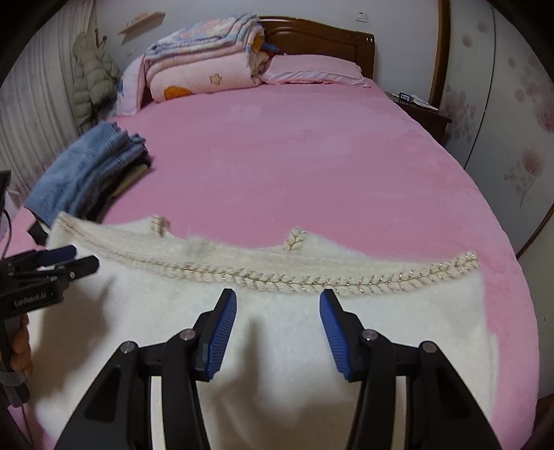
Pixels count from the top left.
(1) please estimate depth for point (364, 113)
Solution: 535mm
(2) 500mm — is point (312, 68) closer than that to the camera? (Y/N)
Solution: N
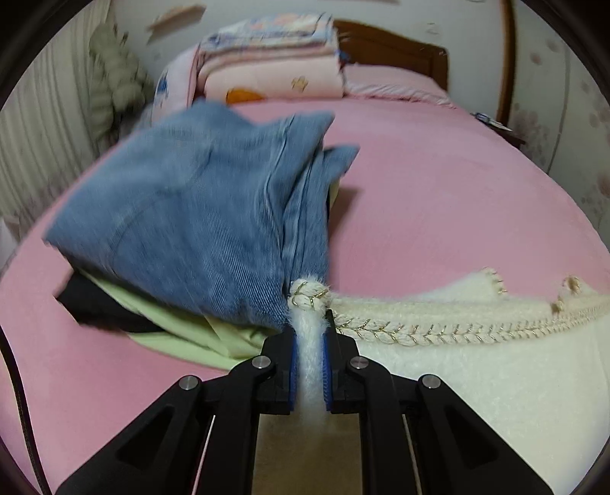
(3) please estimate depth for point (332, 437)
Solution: 85mm
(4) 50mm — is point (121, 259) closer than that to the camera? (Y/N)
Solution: N
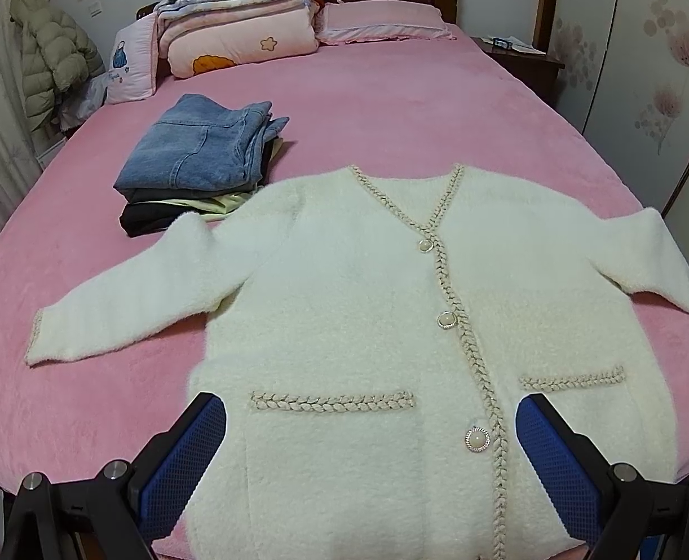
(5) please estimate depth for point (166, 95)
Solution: 1042mm
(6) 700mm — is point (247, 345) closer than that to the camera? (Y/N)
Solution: Y
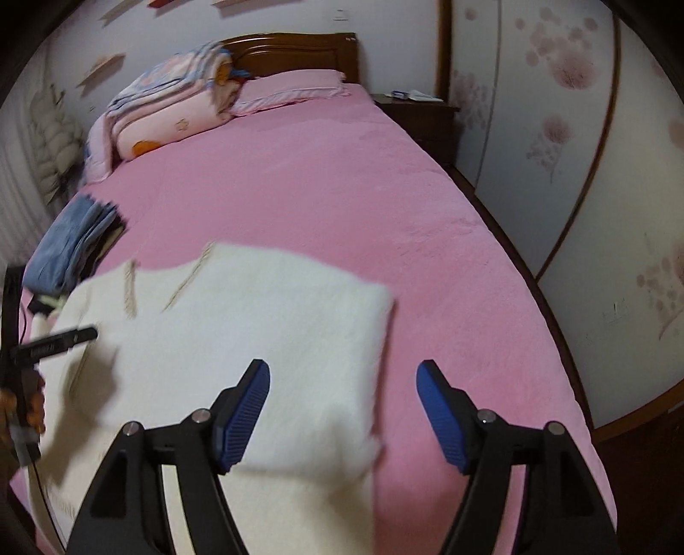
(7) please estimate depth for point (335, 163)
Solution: 484mm
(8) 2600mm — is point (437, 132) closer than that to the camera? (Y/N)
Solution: Y
